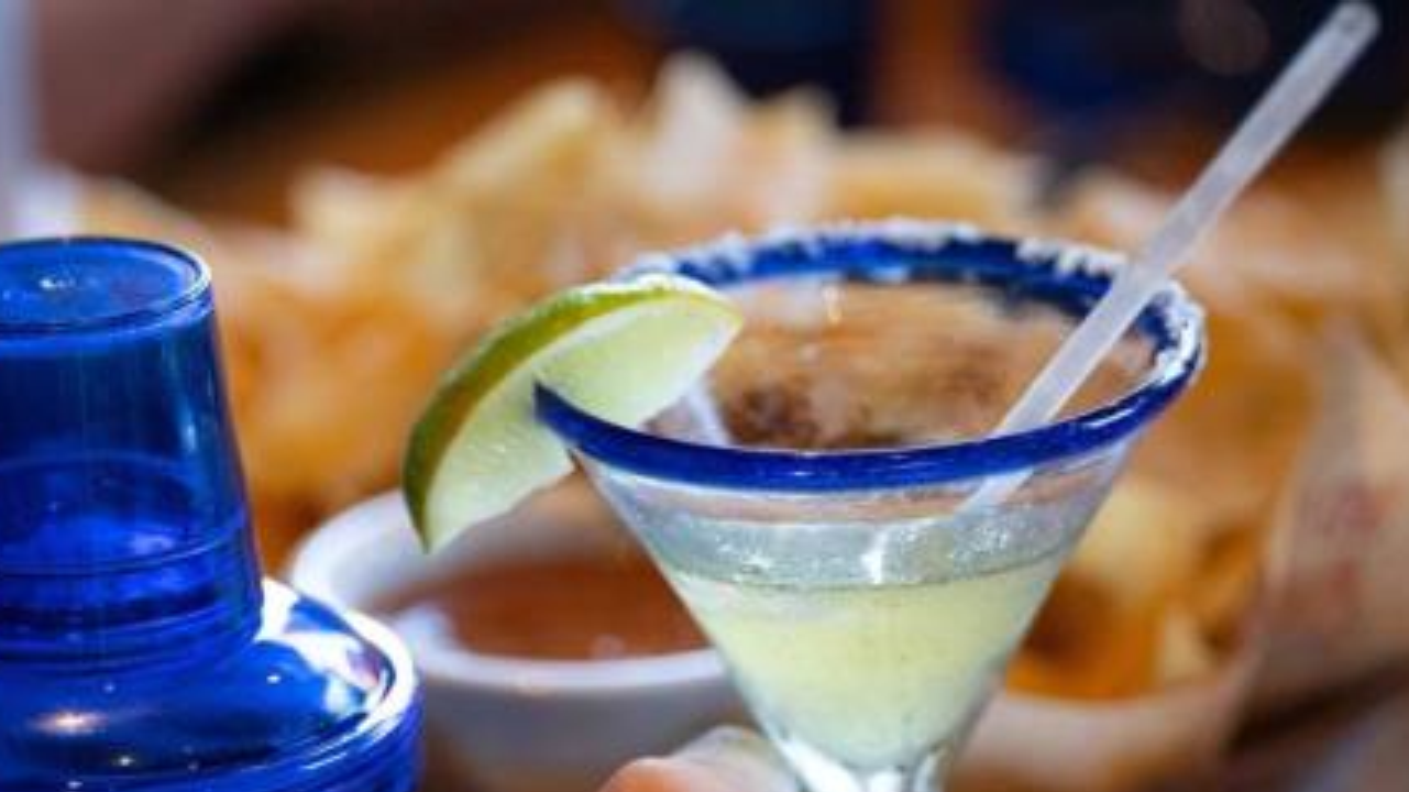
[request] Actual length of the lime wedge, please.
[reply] 0.06 meters
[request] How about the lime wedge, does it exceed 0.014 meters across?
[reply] Yes
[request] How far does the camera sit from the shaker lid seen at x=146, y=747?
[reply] 0.80 meters
